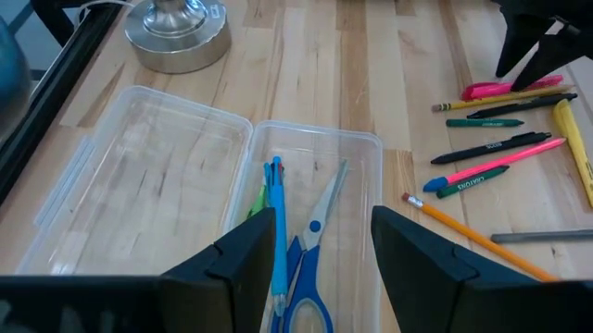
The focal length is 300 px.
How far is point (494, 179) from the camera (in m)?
0.31
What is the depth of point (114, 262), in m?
0.26
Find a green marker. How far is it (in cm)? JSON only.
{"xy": [470, 181], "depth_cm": 30.0}
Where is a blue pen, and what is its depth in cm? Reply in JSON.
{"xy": [272, 169], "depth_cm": 29.9}
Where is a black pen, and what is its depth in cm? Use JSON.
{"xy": [530, 138], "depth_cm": 32.7}
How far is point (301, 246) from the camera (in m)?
0.27
